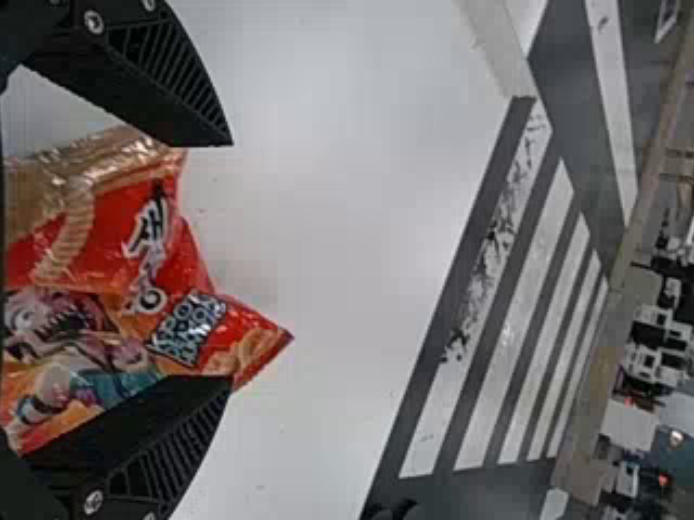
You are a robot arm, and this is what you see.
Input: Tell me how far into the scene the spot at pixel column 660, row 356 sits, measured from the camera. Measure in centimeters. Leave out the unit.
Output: 753.8
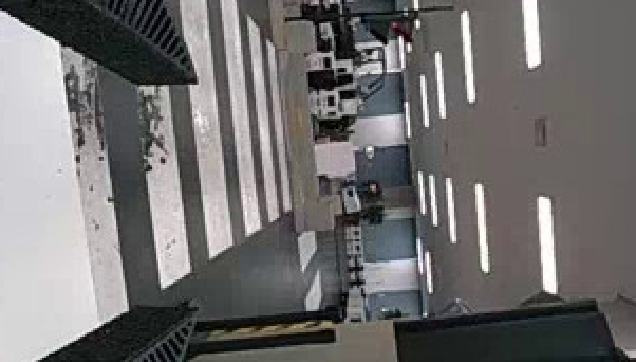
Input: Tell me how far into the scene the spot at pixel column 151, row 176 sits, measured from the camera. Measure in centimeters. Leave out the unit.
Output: 246.9
